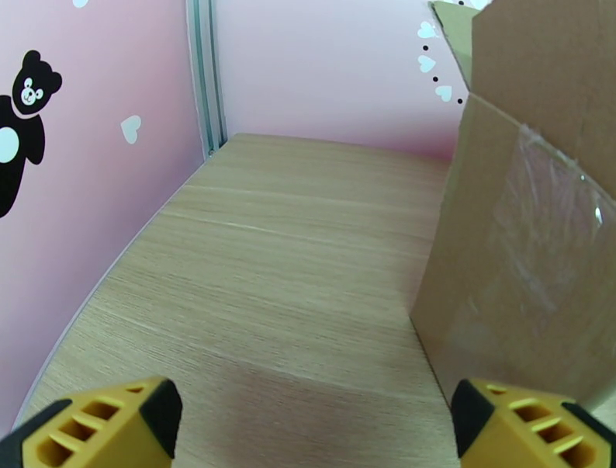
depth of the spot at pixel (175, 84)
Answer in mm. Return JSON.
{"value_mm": 383}
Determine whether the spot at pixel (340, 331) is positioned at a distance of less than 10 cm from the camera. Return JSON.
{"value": false}
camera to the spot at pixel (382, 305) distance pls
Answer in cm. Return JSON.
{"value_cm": 23.4}
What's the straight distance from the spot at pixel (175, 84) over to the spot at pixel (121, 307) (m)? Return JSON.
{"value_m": 0.306}
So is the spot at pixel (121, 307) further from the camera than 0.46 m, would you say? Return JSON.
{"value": false}
